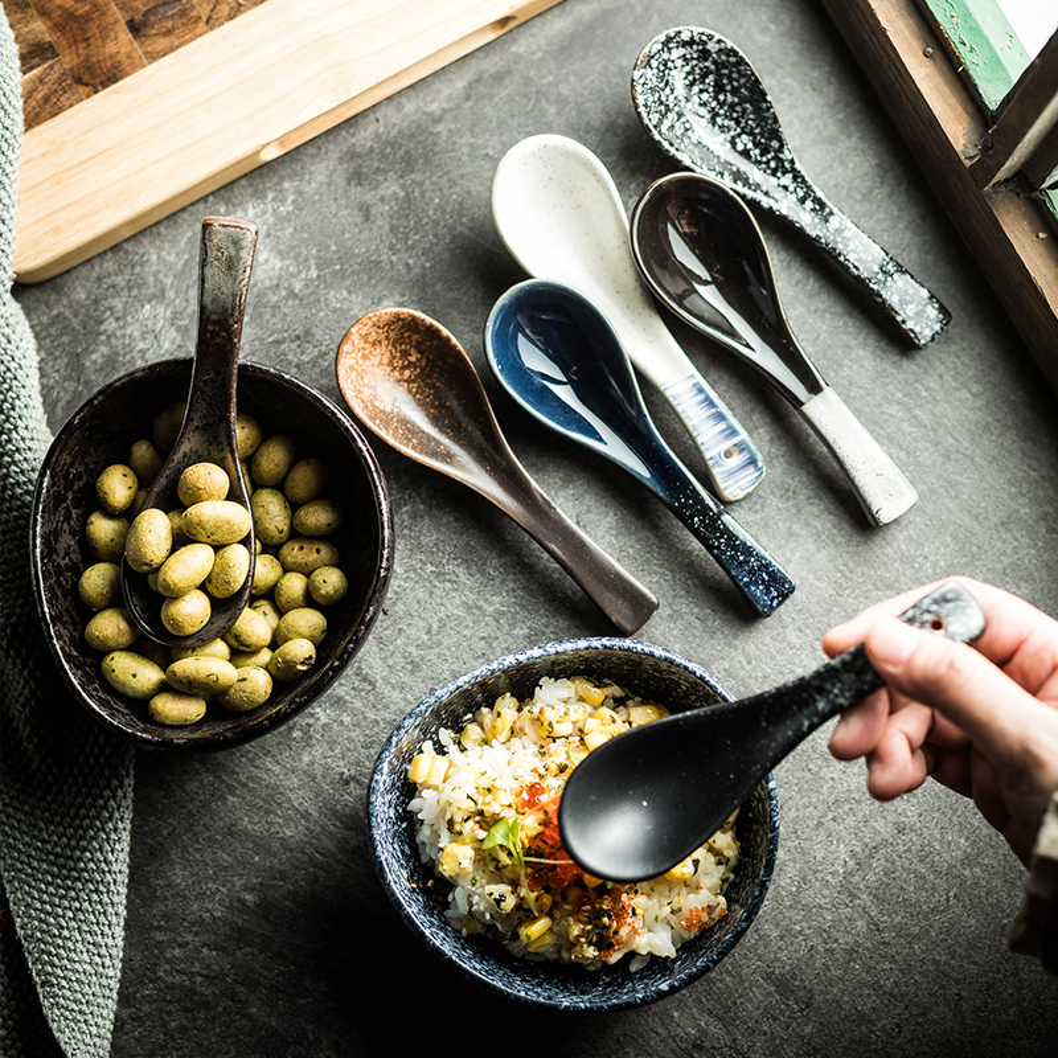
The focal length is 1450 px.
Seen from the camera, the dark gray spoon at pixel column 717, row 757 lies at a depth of 41.6 cm.
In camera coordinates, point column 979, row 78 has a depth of 50.3 cm.
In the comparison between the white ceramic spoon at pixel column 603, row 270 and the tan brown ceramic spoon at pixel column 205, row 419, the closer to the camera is the tan brown ceramic spoon.
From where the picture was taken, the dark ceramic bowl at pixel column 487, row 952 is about 45.4 cm away.
